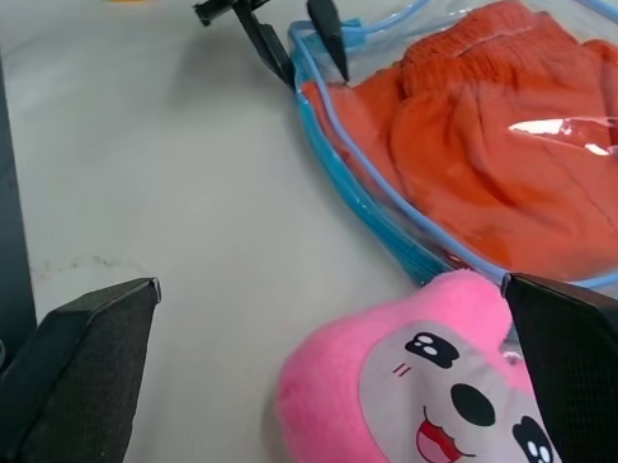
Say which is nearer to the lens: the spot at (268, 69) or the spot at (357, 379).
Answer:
the spot at (357, 379)
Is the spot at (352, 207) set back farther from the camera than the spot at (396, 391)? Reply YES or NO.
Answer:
YES
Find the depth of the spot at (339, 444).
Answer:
~5.4 inches
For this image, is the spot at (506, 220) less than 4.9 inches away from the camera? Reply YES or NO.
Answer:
NO
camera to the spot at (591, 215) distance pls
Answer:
~9.0 inches
